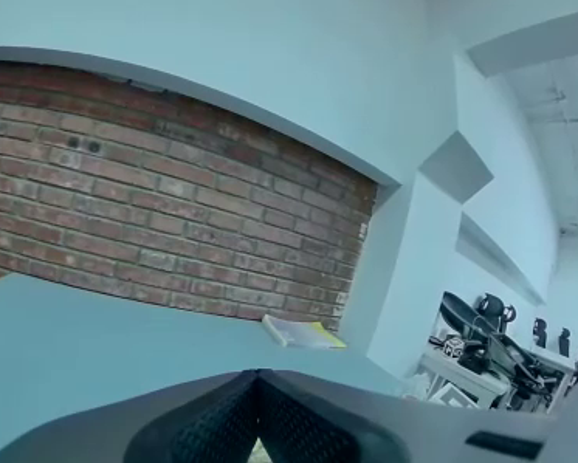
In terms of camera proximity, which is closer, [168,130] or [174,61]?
[174,61]

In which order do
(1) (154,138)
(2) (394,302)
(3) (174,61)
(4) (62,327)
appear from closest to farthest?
(4) (62,327)
(3) (174,61)
(1) (154,138)
(2) (394,302)

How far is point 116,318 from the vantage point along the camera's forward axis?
48.0cm

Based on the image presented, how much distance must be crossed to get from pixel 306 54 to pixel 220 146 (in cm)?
41.9

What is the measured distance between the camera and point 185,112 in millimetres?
666

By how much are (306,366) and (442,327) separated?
3.952 feet

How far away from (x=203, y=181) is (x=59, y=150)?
1.545 ft

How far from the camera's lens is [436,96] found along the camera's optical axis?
834 millimetres

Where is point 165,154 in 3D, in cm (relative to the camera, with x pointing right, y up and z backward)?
(-37.4, 24.8, -64.8)

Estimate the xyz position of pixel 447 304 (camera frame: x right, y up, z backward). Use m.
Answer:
(0.934, -0.401, -1.226)

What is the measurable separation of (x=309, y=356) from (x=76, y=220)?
817mm

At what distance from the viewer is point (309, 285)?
35.74 inches

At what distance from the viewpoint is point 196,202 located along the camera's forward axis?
700mm

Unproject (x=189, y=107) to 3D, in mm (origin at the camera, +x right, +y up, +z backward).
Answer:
(-305, 407, -672)

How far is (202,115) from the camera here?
0.692 meters

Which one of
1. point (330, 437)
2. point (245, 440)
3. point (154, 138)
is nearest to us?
point (330, 437)

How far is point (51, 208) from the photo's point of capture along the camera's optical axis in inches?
19.41

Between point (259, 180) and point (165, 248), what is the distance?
38.7 cm

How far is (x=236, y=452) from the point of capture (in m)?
0.074

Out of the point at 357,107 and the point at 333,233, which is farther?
the point at 333,233

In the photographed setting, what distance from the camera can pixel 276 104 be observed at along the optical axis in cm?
66.2

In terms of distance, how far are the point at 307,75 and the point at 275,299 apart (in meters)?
0.784
